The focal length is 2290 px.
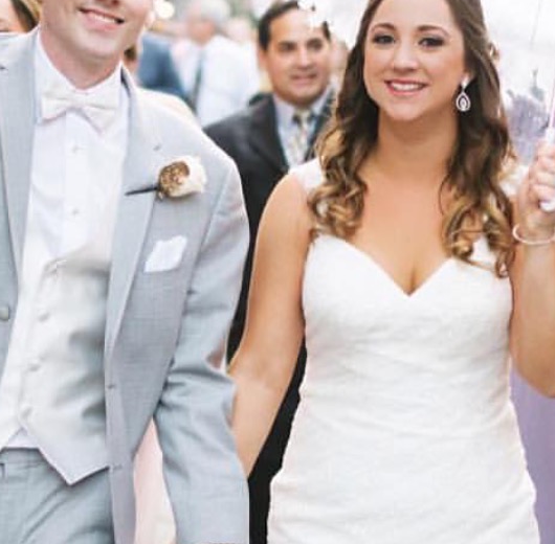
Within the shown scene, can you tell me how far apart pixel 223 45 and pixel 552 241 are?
1216cm

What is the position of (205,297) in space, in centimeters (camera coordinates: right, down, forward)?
(-15, 5, 466)

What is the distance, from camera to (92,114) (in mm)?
4616

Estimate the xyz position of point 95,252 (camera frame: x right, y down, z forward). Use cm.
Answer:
(-36, -4, 448)

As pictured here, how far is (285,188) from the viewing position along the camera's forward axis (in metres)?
5.24

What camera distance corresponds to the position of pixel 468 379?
16.5ft

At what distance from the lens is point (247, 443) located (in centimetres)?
504

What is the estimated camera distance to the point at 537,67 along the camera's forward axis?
19.5 ft

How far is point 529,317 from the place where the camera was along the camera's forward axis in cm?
501

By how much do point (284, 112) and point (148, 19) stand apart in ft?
9.34

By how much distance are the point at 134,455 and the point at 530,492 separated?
1.01 meters

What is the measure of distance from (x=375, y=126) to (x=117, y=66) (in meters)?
0.81

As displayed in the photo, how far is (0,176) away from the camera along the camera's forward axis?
176 inches

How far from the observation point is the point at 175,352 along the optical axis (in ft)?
15.2

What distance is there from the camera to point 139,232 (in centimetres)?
448

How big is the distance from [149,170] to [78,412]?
507mm

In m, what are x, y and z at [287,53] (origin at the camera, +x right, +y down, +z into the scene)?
(0.03, -0.72, 7.52)

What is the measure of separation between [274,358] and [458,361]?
421 mm
